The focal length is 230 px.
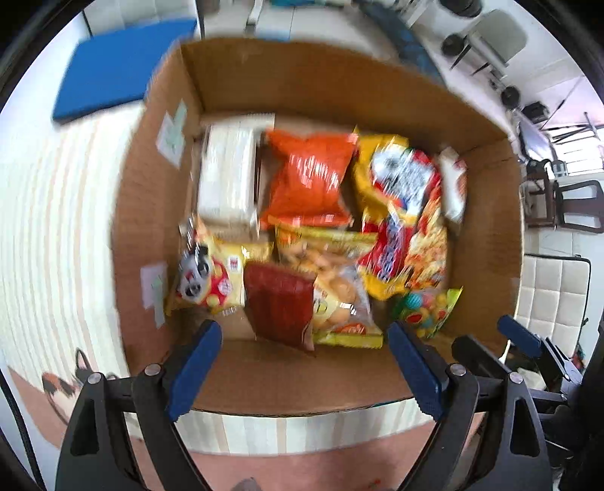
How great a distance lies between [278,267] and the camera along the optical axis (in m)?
0.182

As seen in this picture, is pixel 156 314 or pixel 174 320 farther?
pixel 174 320

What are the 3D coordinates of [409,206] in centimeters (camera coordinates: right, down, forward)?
(10.3, -4.7, 20.4)

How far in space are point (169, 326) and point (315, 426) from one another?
0.750 ft

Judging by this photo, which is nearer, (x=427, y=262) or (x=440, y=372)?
(x=440, y=372)

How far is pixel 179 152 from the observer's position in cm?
16.6

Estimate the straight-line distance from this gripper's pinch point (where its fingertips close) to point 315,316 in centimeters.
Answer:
5.3

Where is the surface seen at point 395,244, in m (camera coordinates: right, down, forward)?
(0.089, -0.011, 0.210)

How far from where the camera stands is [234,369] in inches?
6.22

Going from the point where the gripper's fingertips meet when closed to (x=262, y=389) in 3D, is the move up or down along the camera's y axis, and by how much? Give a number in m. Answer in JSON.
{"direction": "down", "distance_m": 0.056}

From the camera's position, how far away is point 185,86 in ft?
0.453

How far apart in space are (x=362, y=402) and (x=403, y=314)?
0.118 meters

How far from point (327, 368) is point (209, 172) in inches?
7.43

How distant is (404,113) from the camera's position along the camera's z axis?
0.186 metres

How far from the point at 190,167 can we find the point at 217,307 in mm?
138

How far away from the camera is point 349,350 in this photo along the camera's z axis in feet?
0.666

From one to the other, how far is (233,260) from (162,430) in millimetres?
154

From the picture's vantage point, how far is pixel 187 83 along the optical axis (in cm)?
13.8

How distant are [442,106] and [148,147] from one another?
251 mm

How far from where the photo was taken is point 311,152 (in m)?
0.187

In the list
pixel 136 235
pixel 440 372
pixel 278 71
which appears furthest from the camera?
pixel 278 71

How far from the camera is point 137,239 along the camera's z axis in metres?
0.123

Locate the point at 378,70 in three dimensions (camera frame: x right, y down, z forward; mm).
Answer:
(61, -150, 135)

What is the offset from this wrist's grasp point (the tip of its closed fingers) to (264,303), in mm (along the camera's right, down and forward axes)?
(-32, 6, 62)

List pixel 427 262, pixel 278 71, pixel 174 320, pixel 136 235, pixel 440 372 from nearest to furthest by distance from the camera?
1. pixel 440 372
2. pixel 136 235
3. pixel 278 71
4. pixel 174 320
5. pixel 427 262

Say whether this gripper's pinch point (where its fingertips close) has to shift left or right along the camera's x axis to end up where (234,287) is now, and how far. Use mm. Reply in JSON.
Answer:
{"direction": "left", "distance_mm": 57}
